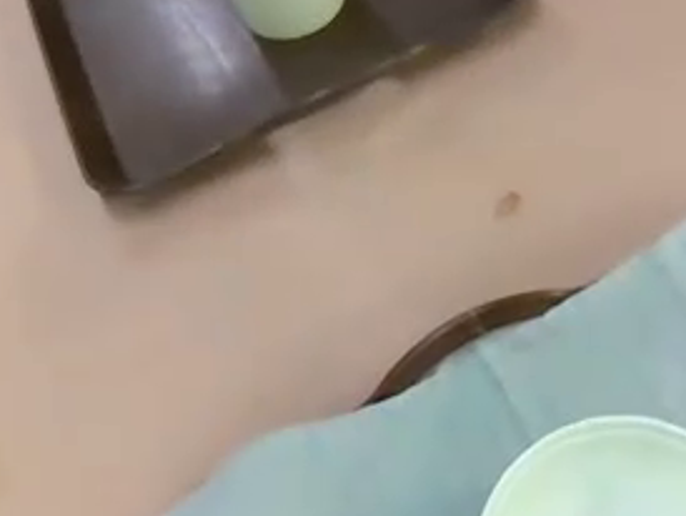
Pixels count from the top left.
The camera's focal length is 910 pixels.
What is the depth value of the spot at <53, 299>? 49.6 cm
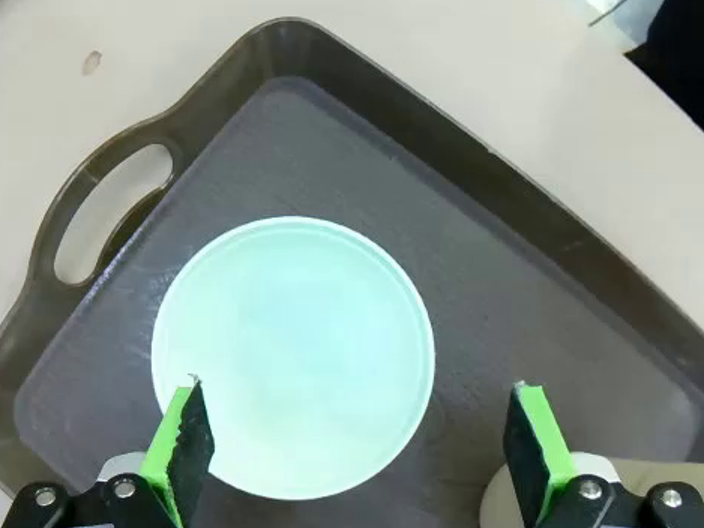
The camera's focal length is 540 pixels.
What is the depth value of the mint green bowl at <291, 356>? 22.0 cm
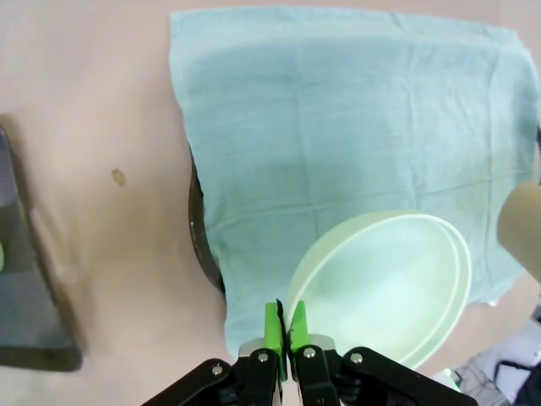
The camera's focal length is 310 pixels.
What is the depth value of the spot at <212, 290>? 28.4 cm
